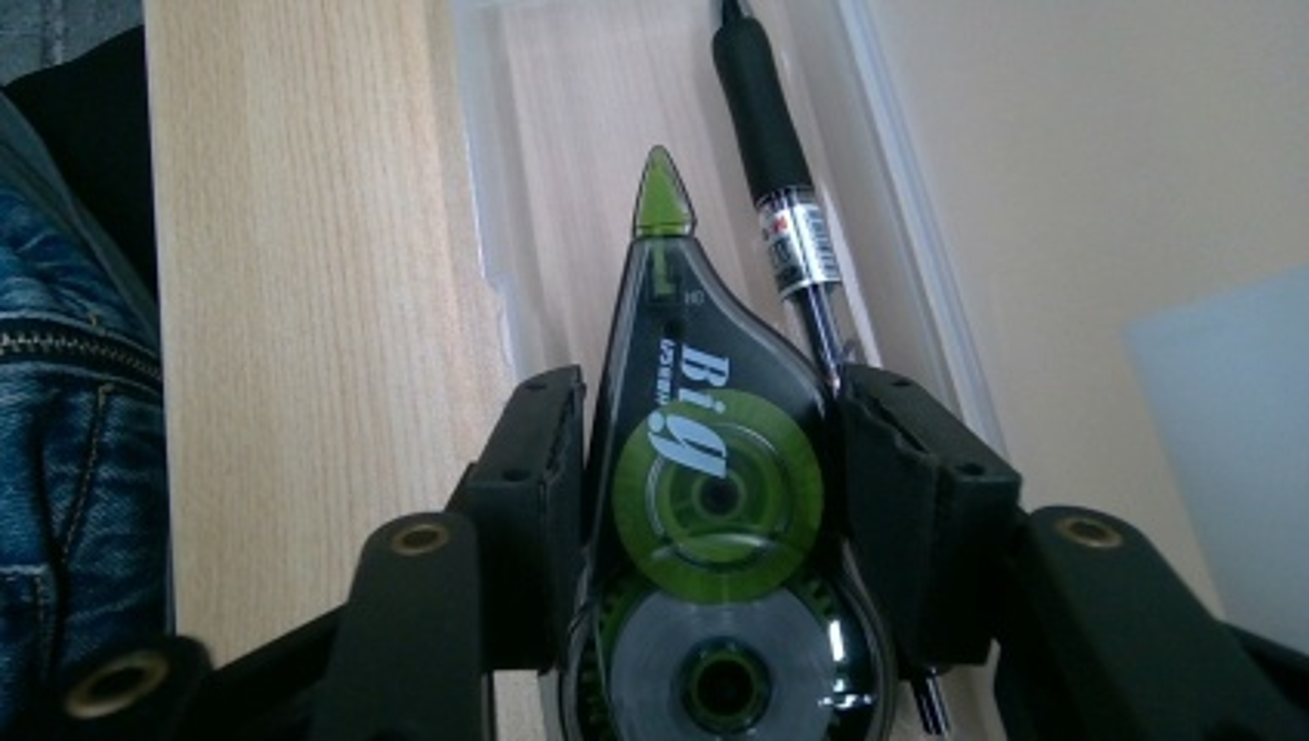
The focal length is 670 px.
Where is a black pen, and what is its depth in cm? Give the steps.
Position in the image: (807, 270)
Endpoints: (753, 203), (813, 186)
Size in pixels = √((813 - 753)² + (203 - 186)²) = 62 px
Actual size ≈ 1.1 cm
Depth = focal length · actual size / size in pixels = 670 · 1.1 / 62 = 11.9 cm
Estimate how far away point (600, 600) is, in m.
0.09
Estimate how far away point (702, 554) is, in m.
0.09
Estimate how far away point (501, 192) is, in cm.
13.9
